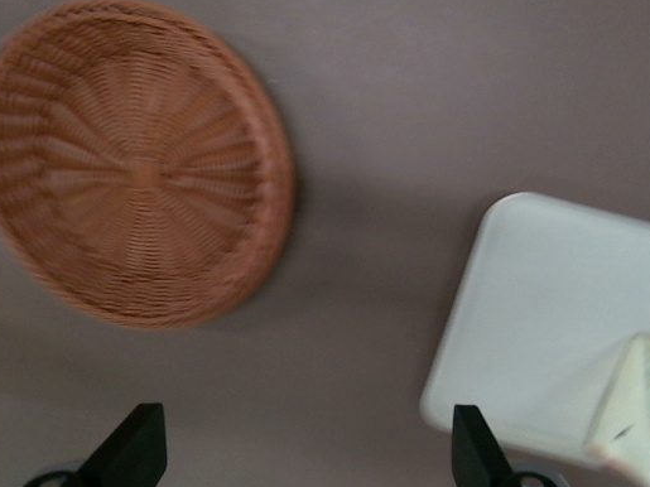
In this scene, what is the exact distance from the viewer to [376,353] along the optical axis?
1.695 ft

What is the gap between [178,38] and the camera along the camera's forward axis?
0.42m

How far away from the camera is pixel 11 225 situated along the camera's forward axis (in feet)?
1.58

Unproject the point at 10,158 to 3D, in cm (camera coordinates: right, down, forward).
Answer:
(-29.6, -8.0, 47.7)

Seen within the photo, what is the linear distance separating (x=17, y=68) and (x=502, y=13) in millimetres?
425

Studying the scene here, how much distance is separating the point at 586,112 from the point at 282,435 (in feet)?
1.51

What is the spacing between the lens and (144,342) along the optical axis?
54.7 cm

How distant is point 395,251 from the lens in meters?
0.48

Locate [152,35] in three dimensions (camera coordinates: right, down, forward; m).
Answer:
(-0.147, -0.177, 0.428)

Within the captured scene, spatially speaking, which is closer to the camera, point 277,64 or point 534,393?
point 277,64

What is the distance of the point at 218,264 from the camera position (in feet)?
1.63

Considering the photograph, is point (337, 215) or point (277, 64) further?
point (337, 215)

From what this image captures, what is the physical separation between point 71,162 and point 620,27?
20.45 inches

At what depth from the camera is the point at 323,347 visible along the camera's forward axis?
522 millimetres

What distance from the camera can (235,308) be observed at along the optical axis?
52.2cm

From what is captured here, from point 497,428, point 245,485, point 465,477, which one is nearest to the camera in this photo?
point 465,477

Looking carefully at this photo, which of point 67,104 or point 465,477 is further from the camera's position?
point 67,104

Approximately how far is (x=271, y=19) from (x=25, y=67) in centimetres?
22.1

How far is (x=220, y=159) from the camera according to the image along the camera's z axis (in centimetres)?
47.5

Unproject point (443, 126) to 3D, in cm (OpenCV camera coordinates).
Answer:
(10.9, -10.7, 44.7)

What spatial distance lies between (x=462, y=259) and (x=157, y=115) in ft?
1.06

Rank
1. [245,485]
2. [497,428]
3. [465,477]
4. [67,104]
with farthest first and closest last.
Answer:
[245,485] → [497,428] → [67,104] → [465,477]

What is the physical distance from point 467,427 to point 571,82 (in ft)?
1.30
